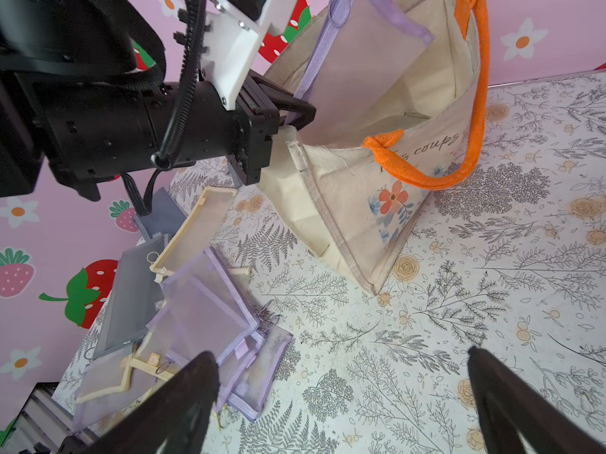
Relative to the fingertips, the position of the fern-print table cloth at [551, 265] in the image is higher.
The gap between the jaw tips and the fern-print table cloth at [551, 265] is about 35.0cm.
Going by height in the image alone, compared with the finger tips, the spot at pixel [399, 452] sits lower.
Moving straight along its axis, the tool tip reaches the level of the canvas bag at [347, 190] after 18.1cm.
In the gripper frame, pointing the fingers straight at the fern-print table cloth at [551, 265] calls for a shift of 26.4cm to the right and 10.2cm down.
